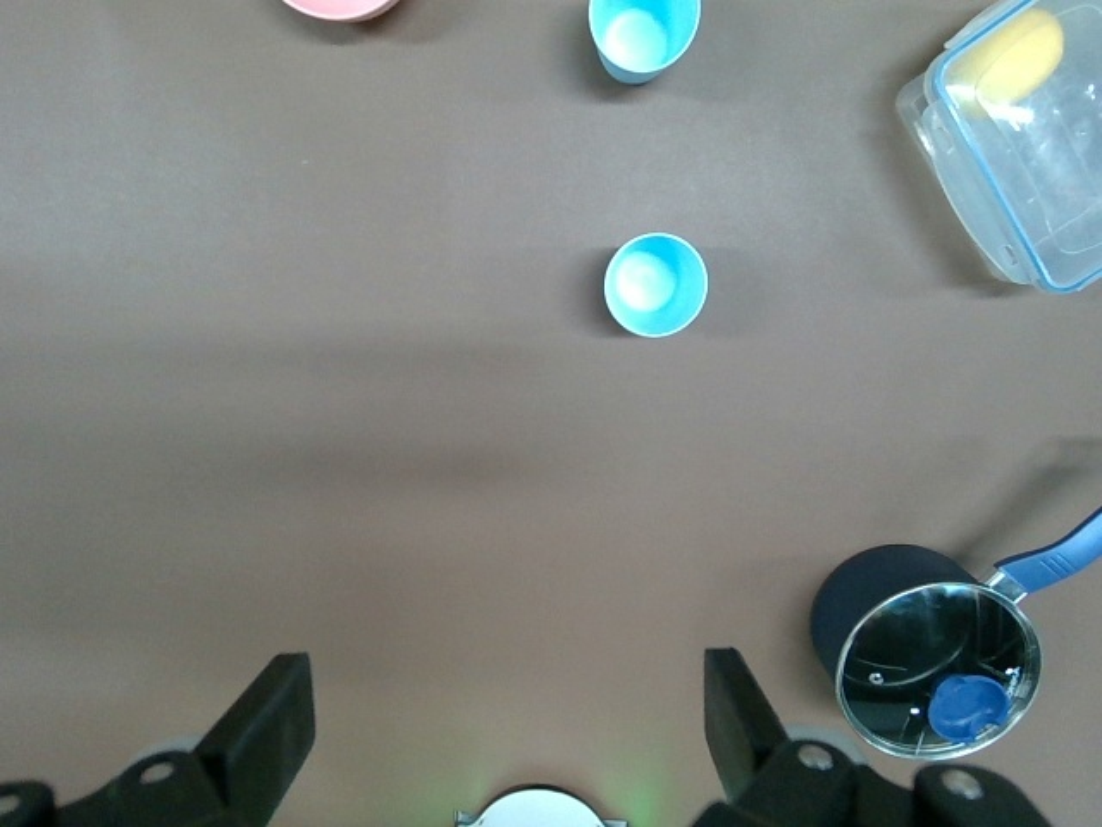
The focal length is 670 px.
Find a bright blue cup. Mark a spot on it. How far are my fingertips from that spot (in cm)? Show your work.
Where the fingertips would meet: at (511, 658), depth: about 16.4 cm
Bright blue cup: at (641, 35), depth: about 52.6 cm
Ahead = object depth - fingertip depth = 52.6 - 16.4 = 36.2 cm
Right of the fingertips: about 7.9 cm
Down from the fingertips: about -36.2 cm
Total distance = sqrt(ahead^2 + right^2 + down^2) = sqrt(36.2^2 + 7.9^2 + (-36.2)^2) = 51.8 cm
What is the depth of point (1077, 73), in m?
0.489
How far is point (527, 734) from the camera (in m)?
0.685
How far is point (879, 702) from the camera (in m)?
0.581
